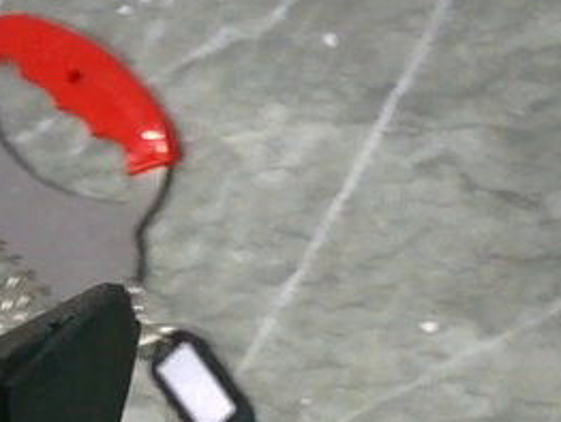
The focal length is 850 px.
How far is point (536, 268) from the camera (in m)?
0.256
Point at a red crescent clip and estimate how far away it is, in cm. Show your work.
Pixel: (82, 78)
Opposite edges: (66, 111), (110, 55)
Size in the image = sqrt((110 - 66)^2 + (111 - 55)^2) = 71 px
True size: about 2.8 cm
Distance = focal length * true size / size in the image = 850 * 2.8 / 71 = 33.5 cm
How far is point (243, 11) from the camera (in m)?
0.314
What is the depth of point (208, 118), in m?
0.309
